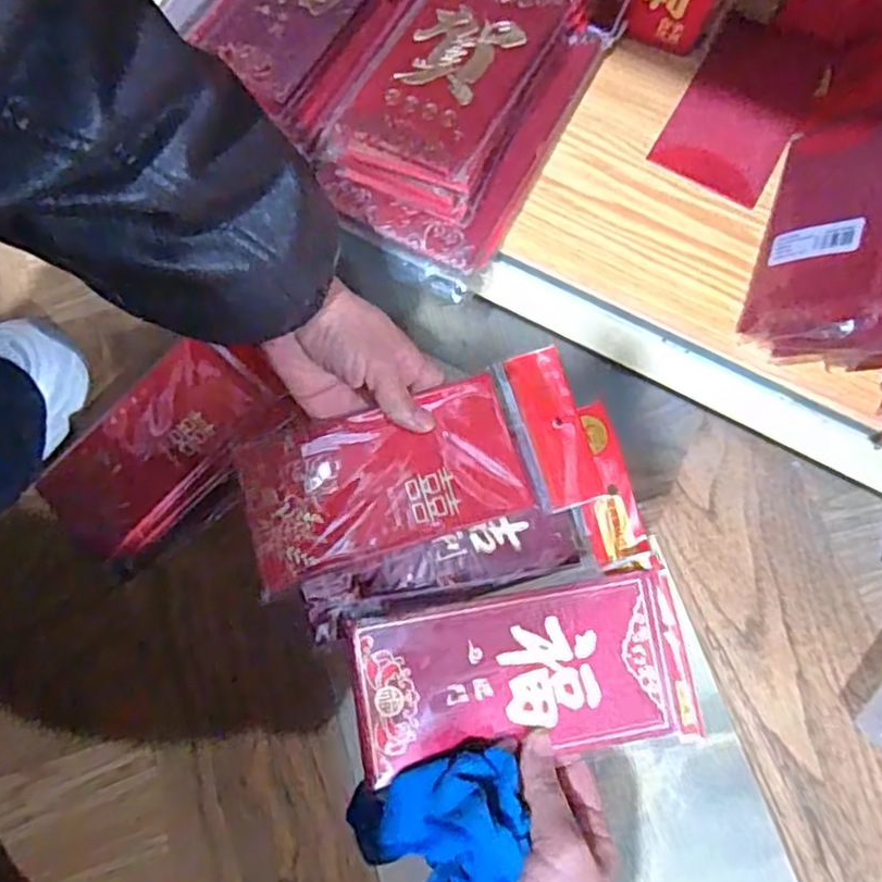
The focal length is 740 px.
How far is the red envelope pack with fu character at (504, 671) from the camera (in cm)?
40.1
